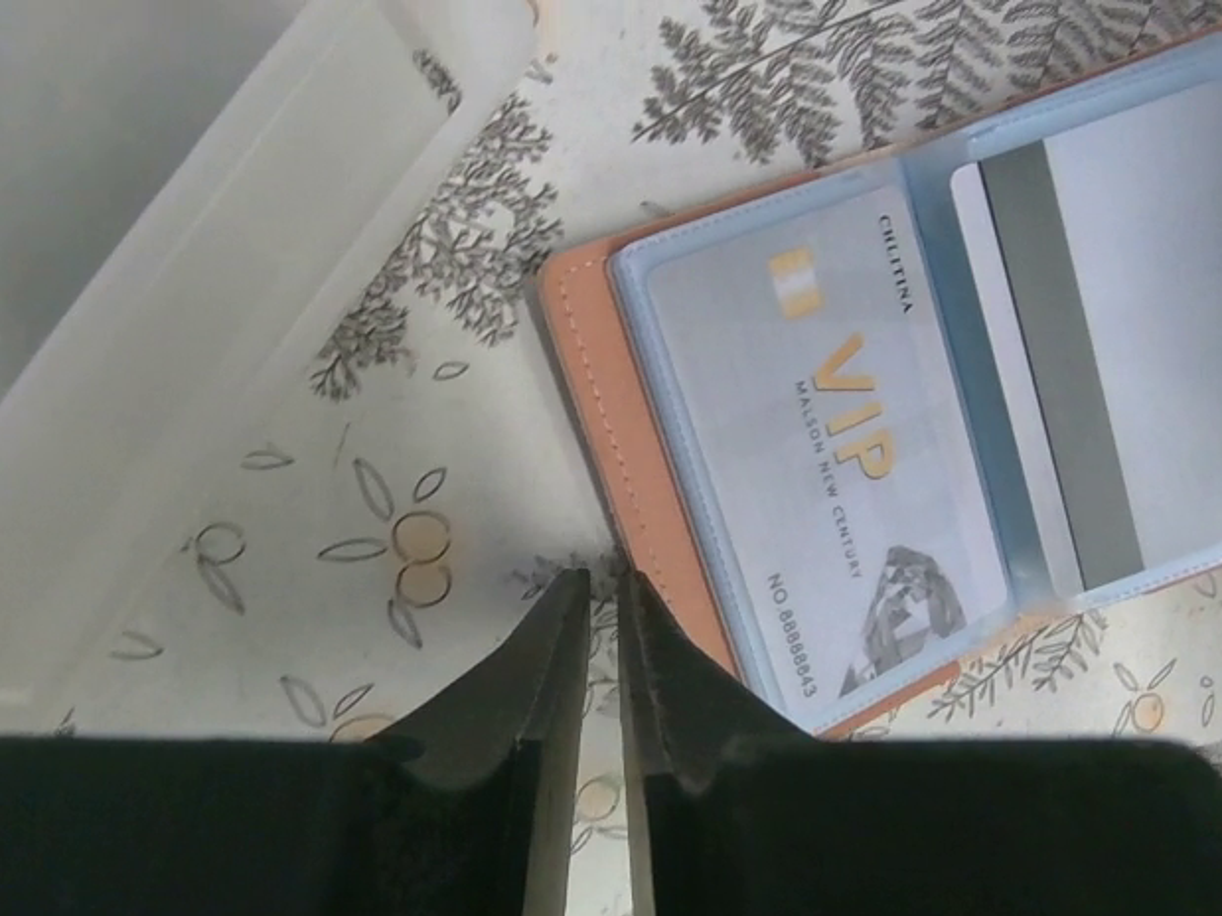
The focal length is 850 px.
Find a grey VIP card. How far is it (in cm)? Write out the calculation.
Pixel: (804, 462)
Endpoints: (754, 202), (907, 685)
Apparent size = √((907 - 754)² + (685 - 202)²) = 507 px
Physical size ≈ 9.3 cm
Distance = focal length · physical size / apparent size = 850 · 9.3 / 507 = 15.6 cm
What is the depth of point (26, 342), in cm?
12.5
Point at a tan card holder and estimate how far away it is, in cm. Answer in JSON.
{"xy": [589, 376], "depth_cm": 14.2}
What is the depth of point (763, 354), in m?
0.146
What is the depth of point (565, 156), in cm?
14.7
